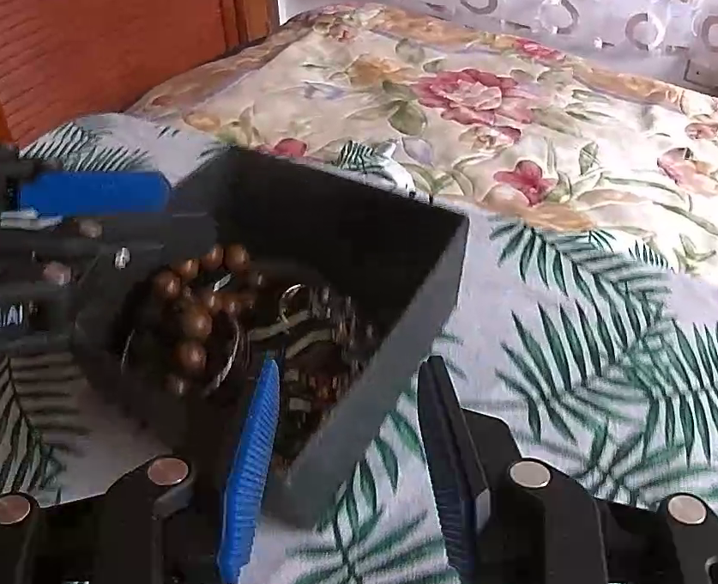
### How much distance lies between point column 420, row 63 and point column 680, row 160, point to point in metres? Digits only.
0.607

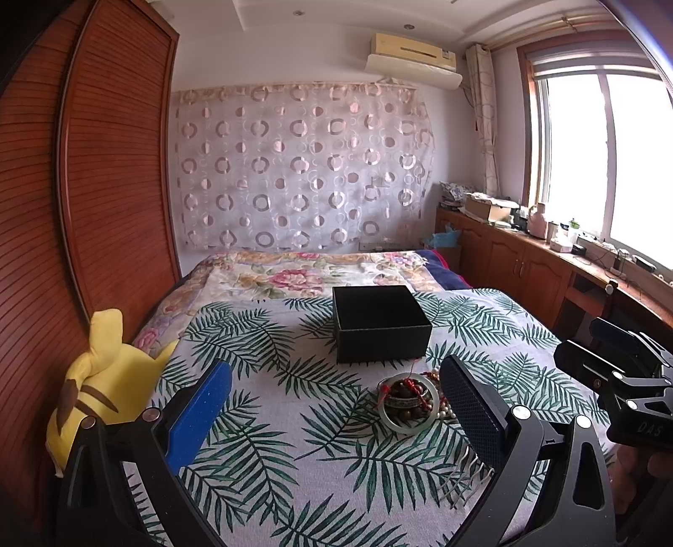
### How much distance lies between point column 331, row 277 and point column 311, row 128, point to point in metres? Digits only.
1.358

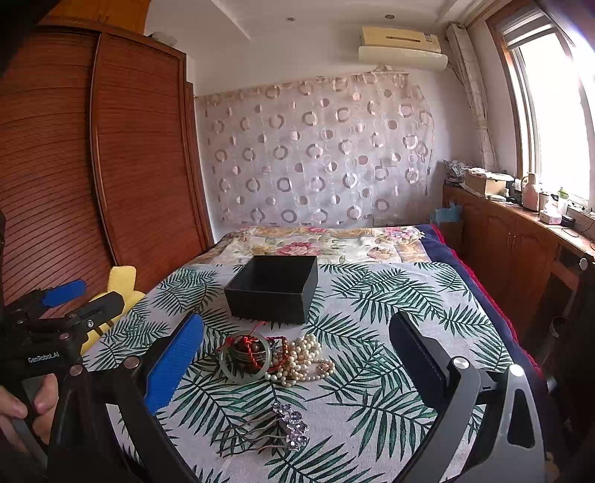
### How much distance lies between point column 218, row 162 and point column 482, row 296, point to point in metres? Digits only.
2.437

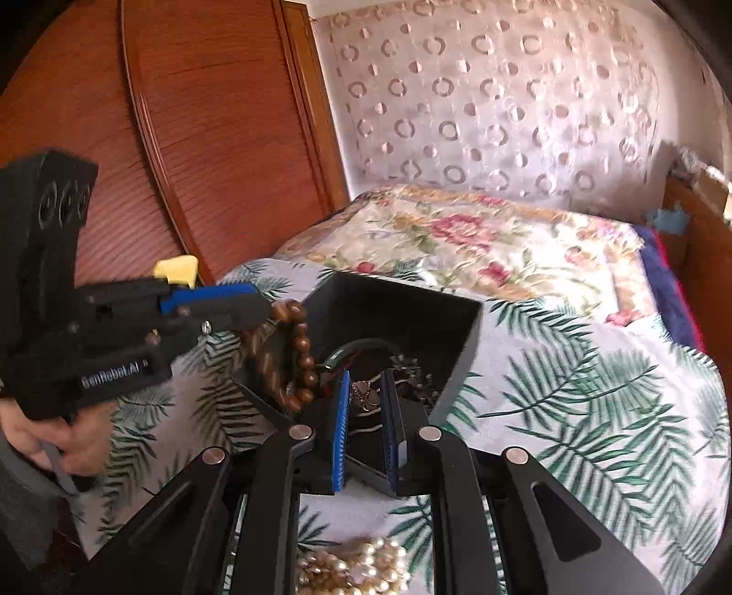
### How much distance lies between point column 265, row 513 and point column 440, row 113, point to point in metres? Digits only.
2.047

